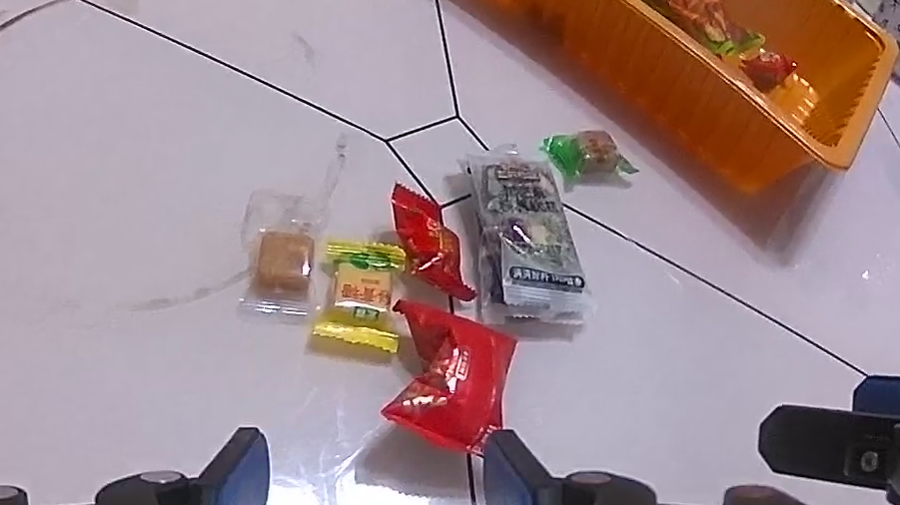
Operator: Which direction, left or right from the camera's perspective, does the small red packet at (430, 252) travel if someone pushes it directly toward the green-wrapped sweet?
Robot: Right.
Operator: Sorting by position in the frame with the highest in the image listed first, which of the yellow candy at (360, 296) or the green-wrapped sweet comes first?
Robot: The green-wrapped sweet.
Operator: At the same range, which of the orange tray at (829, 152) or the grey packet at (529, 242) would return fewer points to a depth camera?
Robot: The grey packet.
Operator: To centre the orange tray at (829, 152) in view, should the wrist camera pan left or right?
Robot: Right.
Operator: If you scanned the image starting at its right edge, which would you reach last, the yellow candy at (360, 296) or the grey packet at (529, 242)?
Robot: The yellow candy.
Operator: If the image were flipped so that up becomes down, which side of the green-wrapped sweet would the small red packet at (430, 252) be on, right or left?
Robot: Left.
